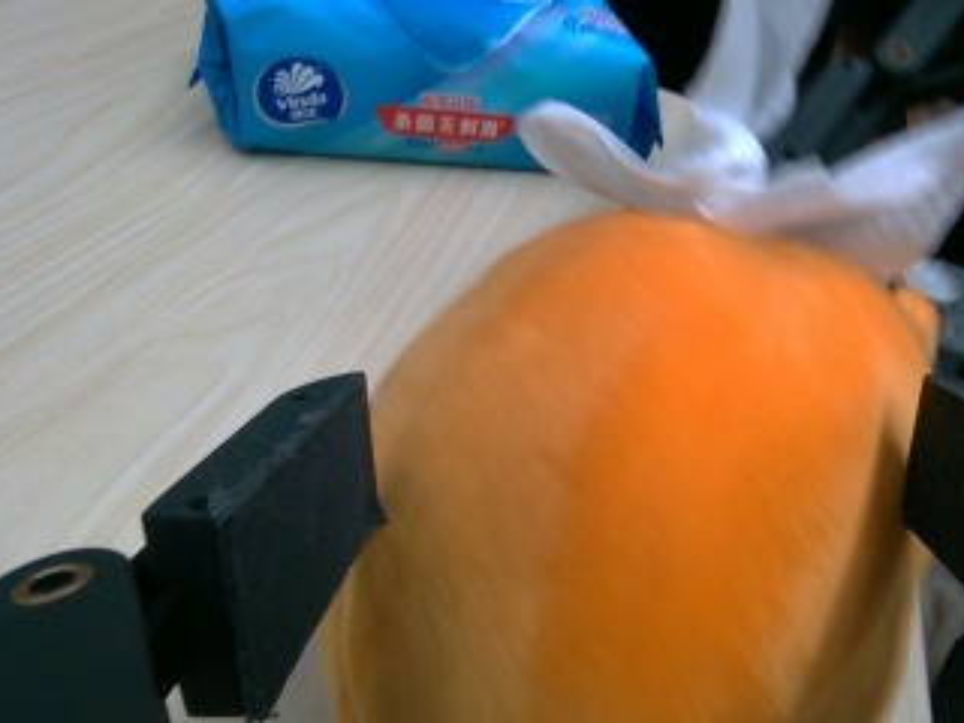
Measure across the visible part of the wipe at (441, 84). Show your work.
True size ~ 19.7 cm
Opposite edges: (206, 84), (655, 84)
Apparent size = 655 - 206 = 449 px
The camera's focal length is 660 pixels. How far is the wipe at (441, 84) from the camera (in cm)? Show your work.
Distance from the camera = focal length * true size / apparent size = 660 * 19.7 / 449 = 29.0 cm
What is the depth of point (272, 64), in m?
0.264
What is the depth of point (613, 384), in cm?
10.8
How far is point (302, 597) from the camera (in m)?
0.075
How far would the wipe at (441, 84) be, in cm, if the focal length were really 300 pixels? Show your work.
Distance from the camera = focal length * true size / apparent size = 300 * 19.7 / 449 = 13.2 cm
